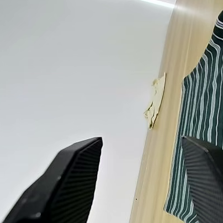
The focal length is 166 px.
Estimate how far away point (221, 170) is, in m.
0.063
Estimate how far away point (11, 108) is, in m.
0.635
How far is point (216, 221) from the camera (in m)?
0.061
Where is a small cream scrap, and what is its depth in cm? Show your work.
Position in the image: (153, 102)
Edge pixels: (148, 124), (162, 75)
Size in pixels = √((162 − 148)² + (124 − 75)²) = 51 px
Physical size ≈ 20.3 cm
Depth = focal length × physical size ÷ size in pixels = 166 × 20.3 ÷ 51 = 66.1 cm
